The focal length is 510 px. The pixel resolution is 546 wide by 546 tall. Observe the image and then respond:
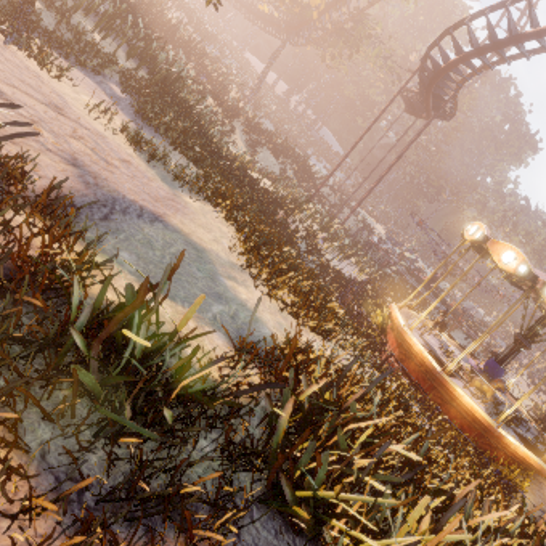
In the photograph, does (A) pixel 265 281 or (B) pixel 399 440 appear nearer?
(B) pixel 399 440

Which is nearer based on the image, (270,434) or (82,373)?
(82,373)

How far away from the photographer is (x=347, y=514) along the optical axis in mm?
4230

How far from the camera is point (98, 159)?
9.05 metres

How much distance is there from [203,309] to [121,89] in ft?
32.1

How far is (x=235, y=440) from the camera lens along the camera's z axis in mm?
4980

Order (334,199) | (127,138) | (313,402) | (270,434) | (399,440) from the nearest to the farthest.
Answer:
(270,434) → (313,402) → (399,440) → (127,138) → (334,199)

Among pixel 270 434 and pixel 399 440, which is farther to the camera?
pixel 399 440

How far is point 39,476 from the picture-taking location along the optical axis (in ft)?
11.0

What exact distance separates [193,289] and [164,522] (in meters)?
3.99

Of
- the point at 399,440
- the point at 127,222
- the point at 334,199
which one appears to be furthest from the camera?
the point at 334,199

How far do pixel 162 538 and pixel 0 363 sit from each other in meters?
1.61

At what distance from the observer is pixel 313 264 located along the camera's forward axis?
795 inches

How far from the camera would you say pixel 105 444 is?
3.84 metres

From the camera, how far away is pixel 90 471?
3616mm

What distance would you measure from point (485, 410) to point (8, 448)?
13.7m

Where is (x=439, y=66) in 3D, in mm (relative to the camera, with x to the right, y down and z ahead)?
(7645, -9218, 23438)

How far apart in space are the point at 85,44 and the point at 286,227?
319 inches

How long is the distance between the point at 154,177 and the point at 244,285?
10.2ft

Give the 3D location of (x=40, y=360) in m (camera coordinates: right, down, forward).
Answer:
(-1.79, 0.71, 4.23)

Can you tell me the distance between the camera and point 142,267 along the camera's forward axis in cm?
680

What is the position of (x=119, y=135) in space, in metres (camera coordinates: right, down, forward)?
(-3.00, -2.70, 11.11)

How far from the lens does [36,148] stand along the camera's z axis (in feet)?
25.2
